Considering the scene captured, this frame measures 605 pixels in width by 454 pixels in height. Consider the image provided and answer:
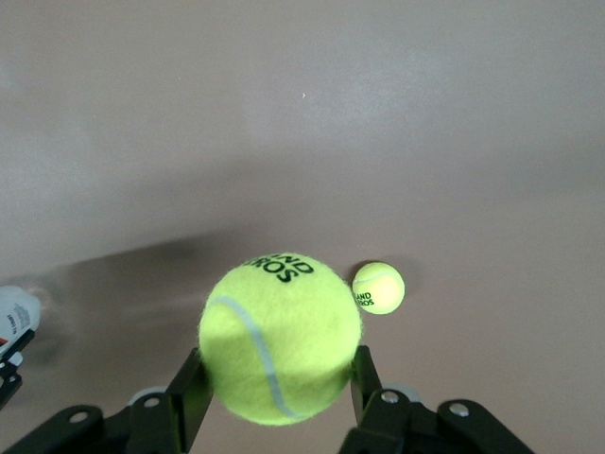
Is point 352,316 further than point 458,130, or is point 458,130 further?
point 458,130

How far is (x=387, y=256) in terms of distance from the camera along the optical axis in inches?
19.94

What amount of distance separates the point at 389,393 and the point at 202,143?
1.364ft

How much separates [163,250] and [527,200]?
497mm

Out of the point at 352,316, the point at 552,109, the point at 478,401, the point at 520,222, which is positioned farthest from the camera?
the point at 478,401

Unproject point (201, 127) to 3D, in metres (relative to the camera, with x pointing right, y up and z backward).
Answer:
(-0.130, 0.127, -0.459)

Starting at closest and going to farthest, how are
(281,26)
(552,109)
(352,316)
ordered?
(352,316) < (281,26) < (552,109)

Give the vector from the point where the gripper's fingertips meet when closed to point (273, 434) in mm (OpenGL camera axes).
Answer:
(-39, -268, -415)

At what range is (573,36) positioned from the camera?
439mm

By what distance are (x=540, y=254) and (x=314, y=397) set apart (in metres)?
0.499

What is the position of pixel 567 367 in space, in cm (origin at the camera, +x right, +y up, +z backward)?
(40.3, -21.3, -55.5)

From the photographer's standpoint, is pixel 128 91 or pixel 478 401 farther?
pixel 478 401

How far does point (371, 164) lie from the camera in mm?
474

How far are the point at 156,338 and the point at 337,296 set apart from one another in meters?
0.470

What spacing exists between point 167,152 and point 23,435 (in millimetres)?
503

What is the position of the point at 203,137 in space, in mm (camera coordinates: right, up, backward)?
(-128, 115, -462)

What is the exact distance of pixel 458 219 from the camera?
0.495 metres

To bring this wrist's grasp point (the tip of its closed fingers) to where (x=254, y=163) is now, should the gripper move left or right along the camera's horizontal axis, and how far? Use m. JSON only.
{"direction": "left", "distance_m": 0.054}

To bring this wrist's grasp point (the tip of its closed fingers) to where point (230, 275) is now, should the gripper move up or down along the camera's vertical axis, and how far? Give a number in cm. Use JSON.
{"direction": "up", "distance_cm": 4.1}

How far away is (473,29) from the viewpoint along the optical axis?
0.436 meters

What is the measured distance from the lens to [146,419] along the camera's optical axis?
0.104 m

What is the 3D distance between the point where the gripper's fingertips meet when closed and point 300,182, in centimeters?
33.7

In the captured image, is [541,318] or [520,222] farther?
[541,318]

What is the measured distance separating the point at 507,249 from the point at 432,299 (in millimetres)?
124

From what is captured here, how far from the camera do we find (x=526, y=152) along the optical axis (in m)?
0.473

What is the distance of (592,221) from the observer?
1.631 ft

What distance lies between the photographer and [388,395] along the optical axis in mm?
113
